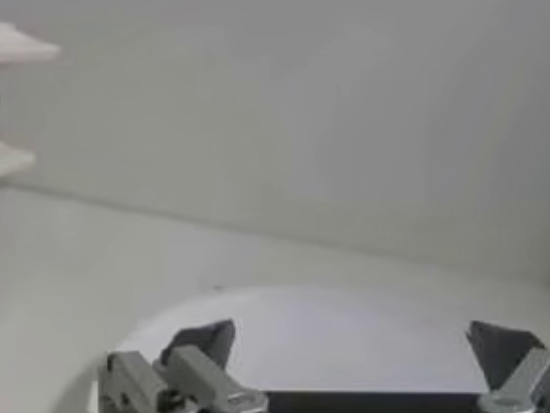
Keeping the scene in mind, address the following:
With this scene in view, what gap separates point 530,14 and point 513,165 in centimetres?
15.4

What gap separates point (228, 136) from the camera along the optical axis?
64.7cm

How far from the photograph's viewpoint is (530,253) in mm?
660

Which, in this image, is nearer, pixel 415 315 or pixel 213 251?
pixel 415 315

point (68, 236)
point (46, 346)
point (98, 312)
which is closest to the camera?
point (46, 346)

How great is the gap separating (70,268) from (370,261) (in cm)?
29.9

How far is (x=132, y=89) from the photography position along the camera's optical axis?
642 mm

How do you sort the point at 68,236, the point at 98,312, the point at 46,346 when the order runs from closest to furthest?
the point at 46,346 < the point at 98,312 < the point at 68,236

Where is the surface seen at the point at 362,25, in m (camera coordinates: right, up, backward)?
(0.089, 0.181, -0.607)

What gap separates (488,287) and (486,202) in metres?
0.09

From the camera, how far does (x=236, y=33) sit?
2.032ft

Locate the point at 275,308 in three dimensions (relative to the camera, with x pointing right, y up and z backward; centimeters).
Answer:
(0.2, -7.4, -45.4)

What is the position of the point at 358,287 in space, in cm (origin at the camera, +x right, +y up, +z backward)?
(8.1, -7.6, -58.4)

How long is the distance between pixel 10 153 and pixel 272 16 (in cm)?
33.6

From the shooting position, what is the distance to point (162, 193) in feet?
2.19

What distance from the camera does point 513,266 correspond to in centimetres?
66.6

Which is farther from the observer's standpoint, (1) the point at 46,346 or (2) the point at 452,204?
(2) the point at 452,204

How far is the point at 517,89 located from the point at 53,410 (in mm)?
508

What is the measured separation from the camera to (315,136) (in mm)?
641

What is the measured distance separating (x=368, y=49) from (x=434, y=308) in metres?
0.26

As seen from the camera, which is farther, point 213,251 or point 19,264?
point 213,251

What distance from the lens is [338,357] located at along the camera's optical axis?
0.44 meters

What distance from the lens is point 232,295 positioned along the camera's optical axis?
0.44 m
